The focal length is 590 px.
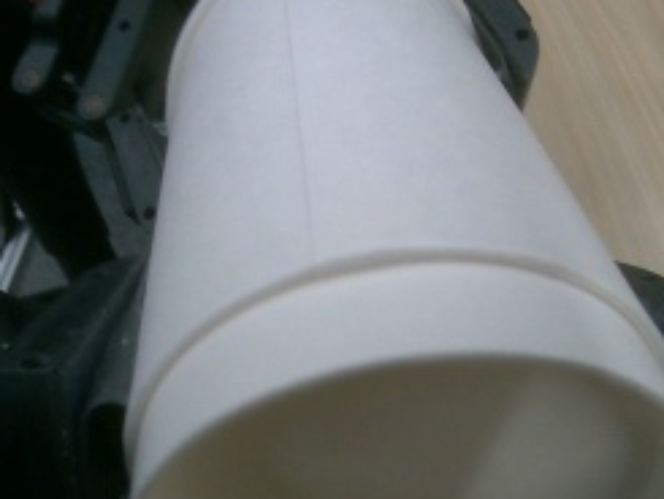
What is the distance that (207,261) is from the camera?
0.062 meters

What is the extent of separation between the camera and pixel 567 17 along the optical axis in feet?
1.118

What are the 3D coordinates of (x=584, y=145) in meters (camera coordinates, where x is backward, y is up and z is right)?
(-0.282, 0.049, 0.118)

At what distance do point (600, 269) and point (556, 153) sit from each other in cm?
23.8

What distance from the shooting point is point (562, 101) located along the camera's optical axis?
301 mm

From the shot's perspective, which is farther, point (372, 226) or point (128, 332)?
point (128, 332)

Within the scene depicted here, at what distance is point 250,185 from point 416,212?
19 mm

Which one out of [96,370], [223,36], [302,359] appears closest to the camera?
[302,359]

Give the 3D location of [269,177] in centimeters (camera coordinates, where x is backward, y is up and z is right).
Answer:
(-6.5, 0.8, -0.7)

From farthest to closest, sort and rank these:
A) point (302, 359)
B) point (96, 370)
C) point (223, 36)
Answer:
point (223, 36) > point (96, 370) > point (302, 359)

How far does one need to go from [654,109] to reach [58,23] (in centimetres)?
26.4

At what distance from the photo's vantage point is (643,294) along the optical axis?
8.4cm

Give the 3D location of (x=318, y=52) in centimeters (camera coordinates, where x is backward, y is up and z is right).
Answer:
(-7.9, 2.6, -0.2)

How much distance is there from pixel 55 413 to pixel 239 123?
4.0cm

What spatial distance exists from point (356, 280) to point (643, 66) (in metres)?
0.313

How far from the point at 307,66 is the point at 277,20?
0.016 metres

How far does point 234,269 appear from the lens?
0.191ft

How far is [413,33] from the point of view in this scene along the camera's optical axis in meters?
0.084

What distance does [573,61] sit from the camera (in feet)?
1.044

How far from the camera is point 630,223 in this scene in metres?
0.252

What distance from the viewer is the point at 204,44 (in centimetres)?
9.6

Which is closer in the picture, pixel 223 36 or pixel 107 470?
pixel 107 470

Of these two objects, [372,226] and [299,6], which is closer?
[372,226]
